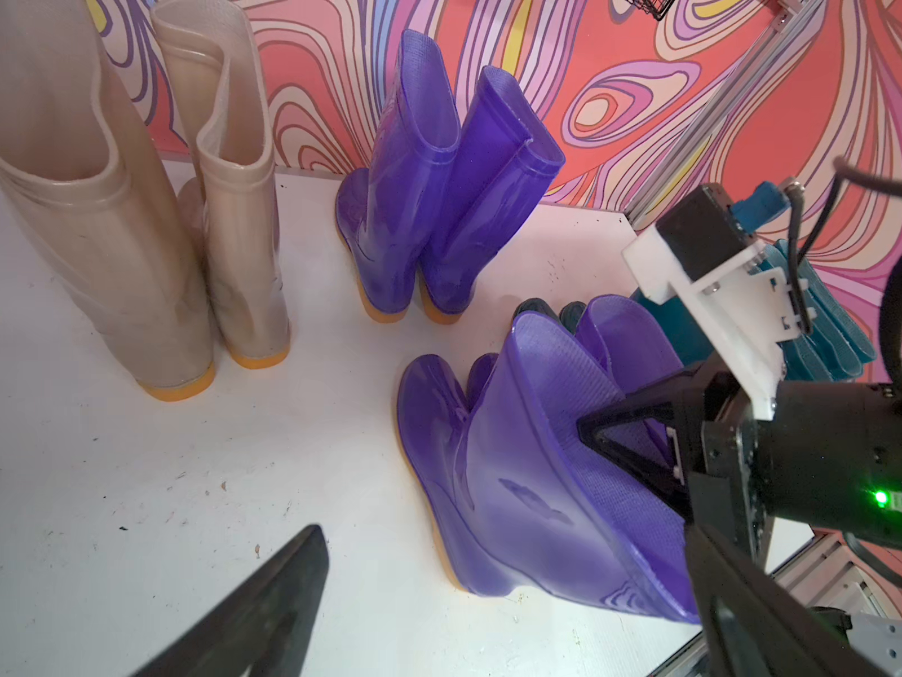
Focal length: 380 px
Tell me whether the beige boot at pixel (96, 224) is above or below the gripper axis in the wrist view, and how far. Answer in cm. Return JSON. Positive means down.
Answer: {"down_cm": -5.0}
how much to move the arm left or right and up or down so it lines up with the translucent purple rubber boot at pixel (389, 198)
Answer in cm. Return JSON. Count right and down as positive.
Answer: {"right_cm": -10.8, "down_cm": -3.3}
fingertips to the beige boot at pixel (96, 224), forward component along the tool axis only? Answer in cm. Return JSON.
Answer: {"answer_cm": 12.2}
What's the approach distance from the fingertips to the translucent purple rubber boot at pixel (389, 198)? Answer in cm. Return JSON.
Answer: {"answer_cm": 30.5}
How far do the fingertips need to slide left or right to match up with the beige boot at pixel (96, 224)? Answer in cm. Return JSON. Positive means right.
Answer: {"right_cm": -19.7}
